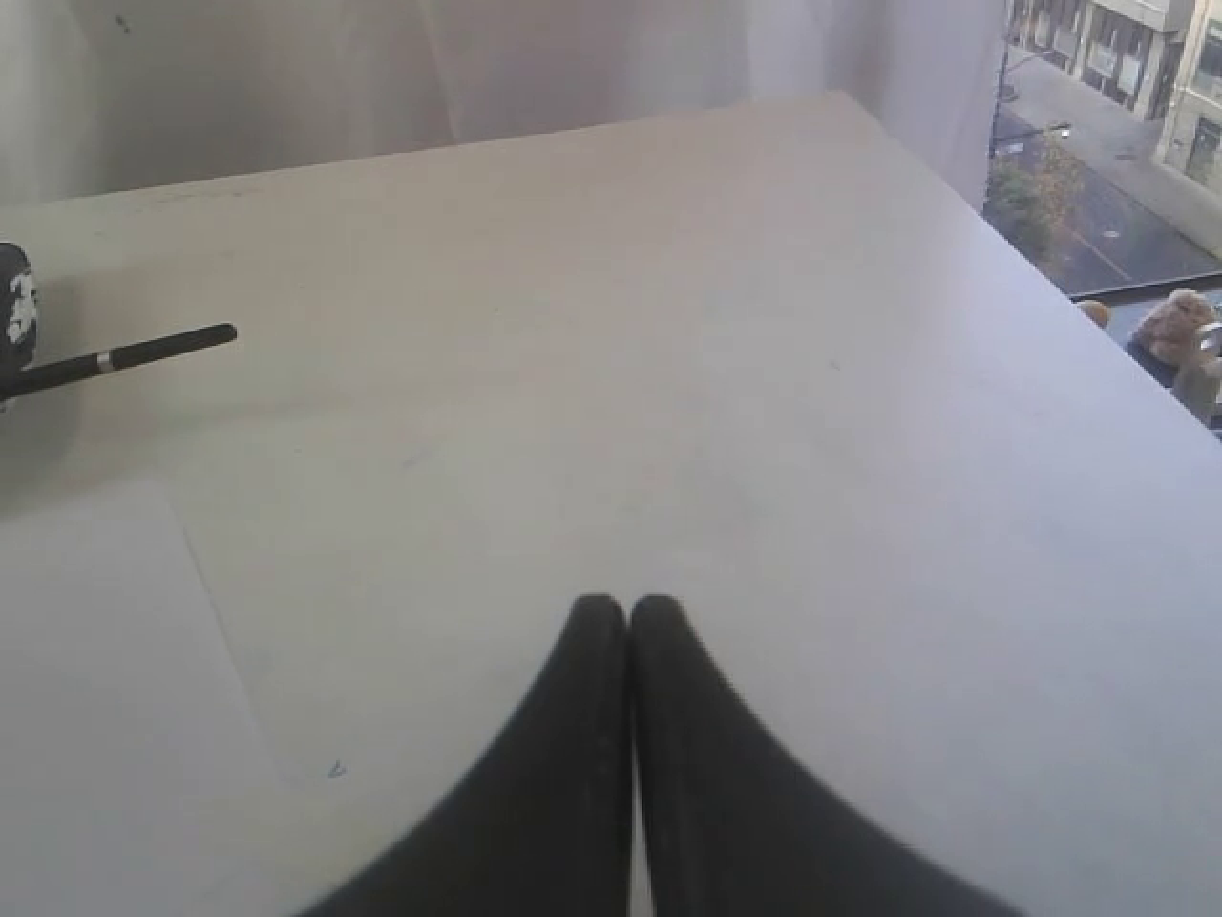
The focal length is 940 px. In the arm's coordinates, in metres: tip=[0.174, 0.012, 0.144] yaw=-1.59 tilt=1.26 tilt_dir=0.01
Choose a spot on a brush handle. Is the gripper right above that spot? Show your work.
Brush handle: pixel (62, 373)
Where the gripper would land: below the picture
Gap right in the picture ≈ -0.244 m
Gap up in the picture ≈ 0.260 m
Picture right, in the arm's axes = (cos(yaw), sin(yaw)) = (cos(-1.59), sin(-1.59)) = (-0.019, -1.000)
Picture up, in the arm's axes = (-sin(yaw), cos(yaw)) = (1.000, -0.019)
Move = gap right × picture right + gap up × picture up = -0.244 × (-0.019, -1.000) + 0.260 × (1.000, -0.019) = (0.265, 0.239) m
Target = tip + move = (0.174, 0.012) + (0.265, 0.239) = (0.439, 0.251) m
Distance to move = √(0.265² + 0.239²) = 0.357 m
Lined up (within 0.02 m)? 0.357 ≥ 0.02, so no
